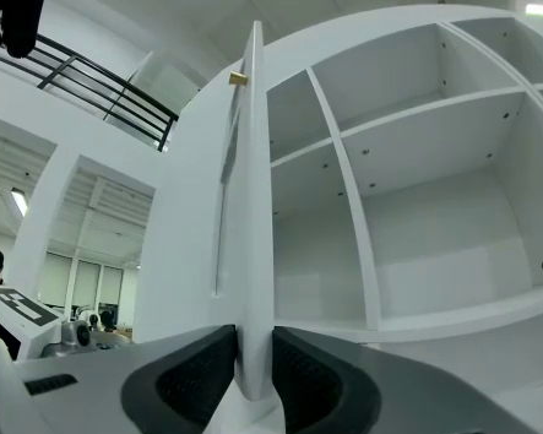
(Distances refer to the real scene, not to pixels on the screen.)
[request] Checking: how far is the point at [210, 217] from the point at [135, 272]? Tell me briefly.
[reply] Just about 620.0 centimetres.
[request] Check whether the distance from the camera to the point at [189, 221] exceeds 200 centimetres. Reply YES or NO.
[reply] NO
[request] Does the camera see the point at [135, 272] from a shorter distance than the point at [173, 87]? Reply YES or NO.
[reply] NO
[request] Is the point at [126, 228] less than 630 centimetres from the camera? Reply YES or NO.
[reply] YES
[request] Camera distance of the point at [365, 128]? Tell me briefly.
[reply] Maybe 29.3 centimetres.
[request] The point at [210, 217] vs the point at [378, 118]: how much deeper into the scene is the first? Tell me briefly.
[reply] 35.2 centimetres behind.
